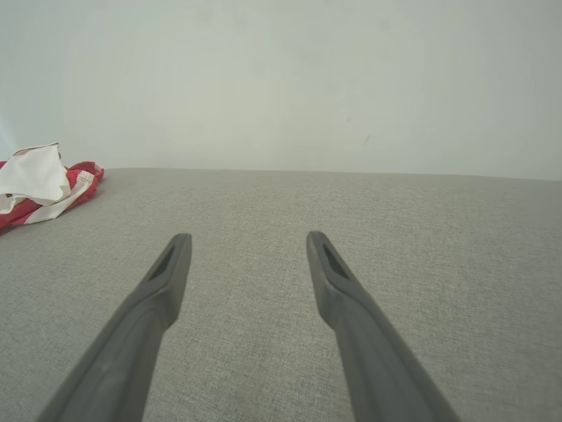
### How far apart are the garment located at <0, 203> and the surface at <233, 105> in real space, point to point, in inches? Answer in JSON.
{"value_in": 16.8}

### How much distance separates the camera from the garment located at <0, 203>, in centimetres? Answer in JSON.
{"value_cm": 32.5}

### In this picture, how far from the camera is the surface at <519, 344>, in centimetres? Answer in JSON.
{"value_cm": 16.7}

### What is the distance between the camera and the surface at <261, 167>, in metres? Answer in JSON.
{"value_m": 0.645}

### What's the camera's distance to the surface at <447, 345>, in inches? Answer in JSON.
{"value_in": 6.7}

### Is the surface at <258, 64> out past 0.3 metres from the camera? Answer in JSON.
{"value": true}

